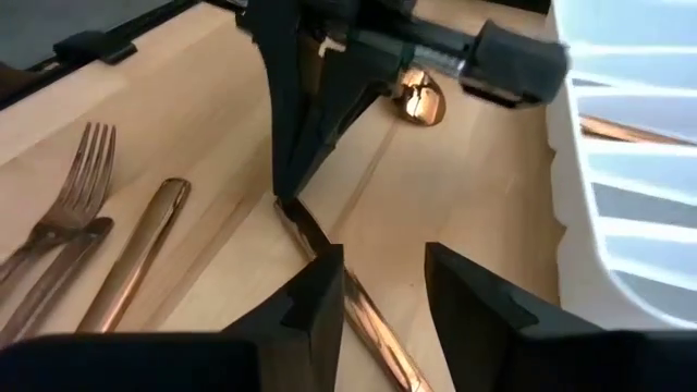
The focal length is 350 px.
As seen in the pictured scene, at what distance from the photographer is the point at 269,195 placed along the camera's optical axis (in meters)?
0.190

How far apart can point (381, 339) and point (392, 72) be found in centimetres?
10.8

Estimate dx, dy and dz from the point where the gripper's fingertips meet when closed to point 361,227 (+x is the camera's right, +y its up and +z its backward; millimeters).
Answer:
(-6, 4, -72)

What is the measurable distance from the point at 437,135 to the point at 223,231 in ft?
0.476

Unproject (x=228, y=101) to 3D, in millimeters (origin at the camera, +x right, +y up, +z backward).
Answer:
(-84, 66, -241)

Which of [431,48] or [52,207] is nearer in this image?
[431,48]

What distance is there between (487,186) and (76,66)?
0.299 metres

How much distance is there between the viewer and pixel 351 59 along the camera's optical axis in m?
0.141

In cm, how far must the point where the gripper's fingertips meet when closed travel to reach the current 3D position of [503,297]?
4.2

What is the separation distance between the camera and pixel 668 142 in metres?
0.225

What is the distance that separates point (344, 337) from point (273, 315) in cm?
8.9

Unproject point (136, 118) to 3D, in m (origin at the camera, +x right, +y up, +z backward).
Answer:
(-0.137, 0.051, -0.224)

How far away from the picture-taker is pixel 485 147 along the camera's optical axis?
228 millimetres

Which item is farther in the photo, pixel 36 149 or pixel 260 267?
pixel 36 149

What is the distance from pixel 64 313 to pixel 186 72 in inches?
7.25

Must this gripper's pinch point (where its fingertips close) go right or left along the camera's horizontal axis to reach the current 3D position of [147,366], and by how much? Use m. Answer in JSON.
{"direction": "left", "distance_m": 0.031}

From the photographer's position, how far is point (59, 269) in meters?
0.153

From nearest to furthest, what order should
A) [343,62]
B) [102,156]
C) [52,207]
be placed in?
[343,62]
[52,207]
[102,156]

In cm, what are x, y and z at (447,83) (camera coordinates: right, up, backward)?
(7.5, 9.0, -27.5)

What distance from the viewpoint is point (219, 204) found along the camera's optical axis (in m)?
0.184

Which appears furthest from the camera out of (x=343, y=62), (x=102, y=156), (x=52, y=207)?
(x=102, y=156)

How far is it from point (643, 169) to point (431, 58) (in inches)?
5.87

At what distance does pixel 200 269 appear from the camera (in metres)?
0.159

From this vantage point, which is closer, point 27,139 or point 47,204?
point 47,204

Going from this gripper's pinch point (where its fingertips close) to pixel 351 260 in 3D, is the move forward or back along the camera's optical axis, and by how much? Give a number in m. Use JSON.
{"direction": "forward", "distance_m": 0.058}

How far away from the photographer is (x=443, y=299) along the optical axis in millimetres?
87

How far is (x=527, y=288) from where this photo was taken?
16.4 centimetres
